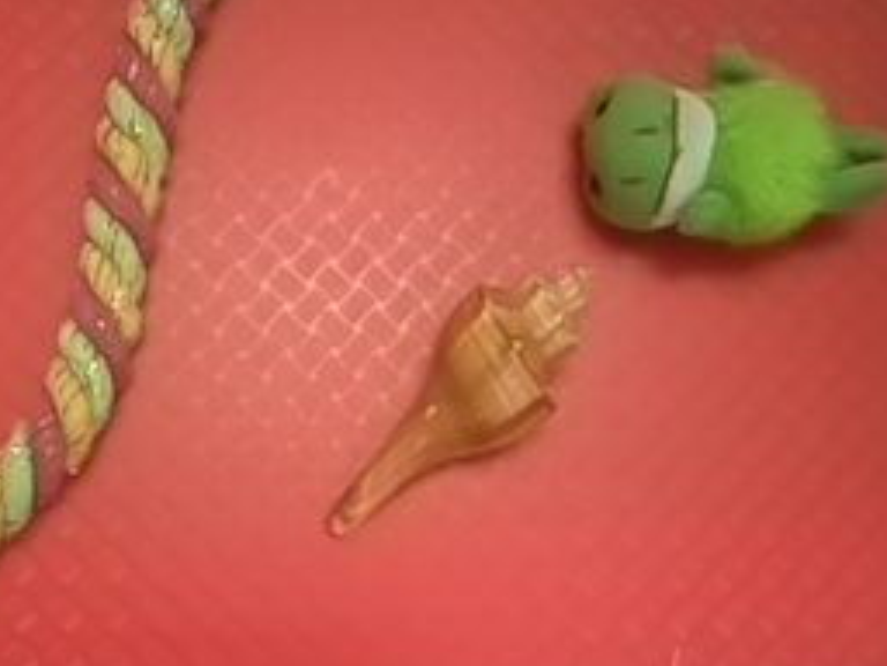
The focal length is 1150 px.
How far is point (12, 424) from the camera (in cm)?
29.0
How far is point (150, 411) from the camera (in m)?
0.29
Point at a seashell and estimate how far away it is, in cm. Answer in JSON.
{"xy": [472, 393], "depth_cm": 27.0}
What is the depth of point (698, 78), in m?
0.30
